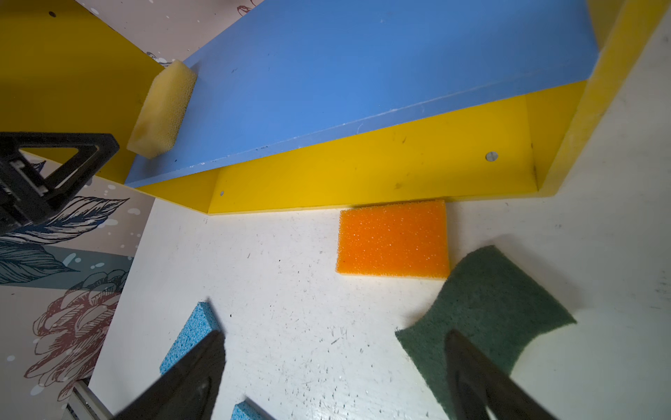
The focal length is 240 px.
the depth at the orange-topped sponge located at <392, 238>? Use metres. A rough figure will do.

0.24 m from the camera.

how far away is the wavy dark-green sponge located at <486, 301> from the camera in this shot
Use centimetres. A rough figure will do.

It's 18 cm away.

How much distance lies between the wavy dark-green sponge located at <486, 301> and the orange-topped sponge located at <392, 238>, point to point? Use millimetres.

91 mm

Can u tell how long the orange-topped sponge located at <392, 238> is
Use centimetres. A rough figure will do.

Roughly 11 cm at its longest.

